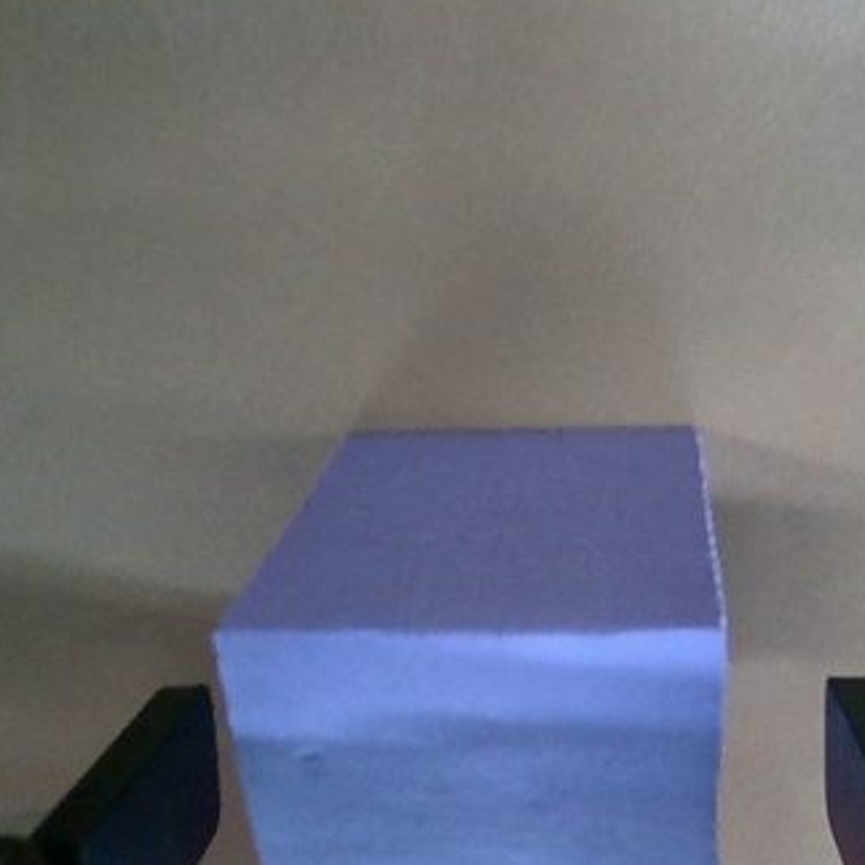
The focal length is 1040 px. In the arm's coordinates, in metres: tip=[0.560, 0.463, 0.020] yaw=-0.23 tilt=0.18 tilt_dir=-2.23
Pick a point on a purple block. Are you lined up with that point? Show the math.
Purple block: at (491, 711)
Going straight down, the gripper lands at: (522, 700)
Offset right in the image ≈ 0.003 m
Offset up in the image ≈ 0.028 m
Image right, in the arm's axes = (cos(yaw), sin(yaw)) = (cos(-0.23), sin(-0.23)) = (0.974, -0.228)
Image up, in the arm's axes = (-sin(yaw), cos(yaw)) = (0.228, 0.974)
Move = offset right * image right + offset up * image up = 0.003 * (0.974, -0.228) + 0.028 * (0.228, 0.974) = (0.009, 0.027) m
Target = tip + move = (0.560, 0.463) + (0.009, 0.027) = (0.569, 0.490) m
Distance to move = sqrt(0.009^2 + 0.027^2) = 0.028 m
Lined up (within 0.02 m)? 0.028 >= 0.02, so no
